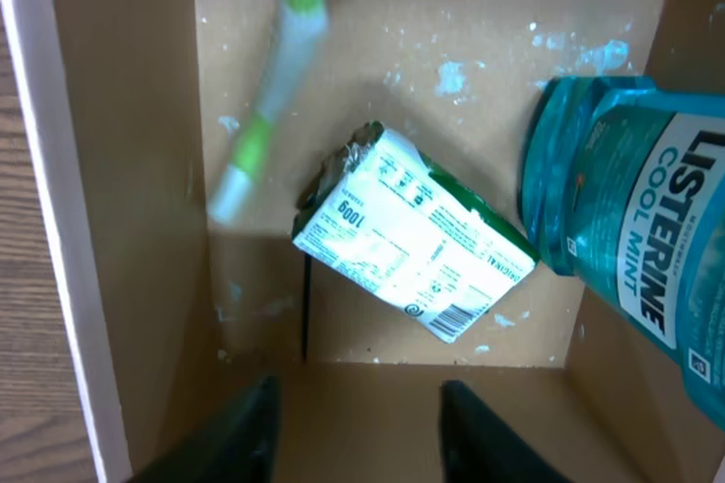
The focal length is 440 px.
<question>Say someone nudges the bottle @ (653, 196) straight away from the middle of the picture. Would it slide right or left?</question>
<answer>right</answer>
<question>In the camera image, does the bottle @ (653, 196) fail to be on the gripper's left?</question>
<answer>yes</answer>
